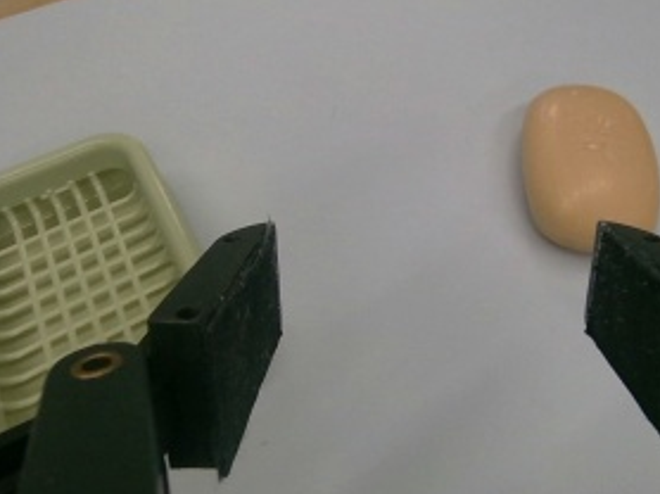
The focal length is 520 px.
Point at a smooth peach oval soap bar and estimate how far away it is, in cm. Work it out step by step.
Location: (592, 169)
Endpoints: (523, 168), (656, 168)
Span in the image = 656 - 523 = 133 px
Real span ≈ 5.4 cm
Distance from the camera = focal length · real span / span in the image = 520 · 5.4 / 133 = 21.1 cm
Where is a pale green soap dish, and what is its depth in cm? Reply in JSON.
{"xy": [62, 248], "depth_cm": 20.3}
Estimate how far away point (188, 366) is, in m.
0.069
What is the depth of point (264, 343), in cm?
9.2
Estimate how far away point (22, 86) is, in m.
0.286
